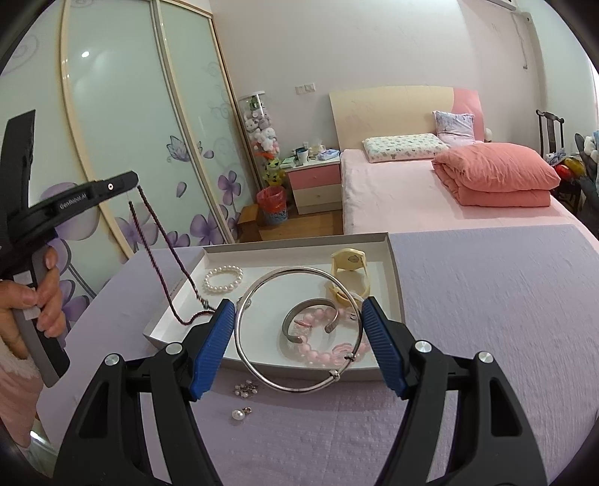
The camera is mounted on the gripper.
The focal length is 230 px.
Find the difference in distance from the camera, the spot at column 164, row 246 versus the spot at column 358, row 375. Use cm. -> Just about 94.2 cm.
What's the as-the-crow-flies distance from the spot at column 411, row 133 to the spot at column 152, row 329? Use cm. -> I get 221.9 cm.
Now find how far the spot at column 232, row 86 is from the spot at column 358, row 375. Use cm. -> My estimate is 241.8 cm.
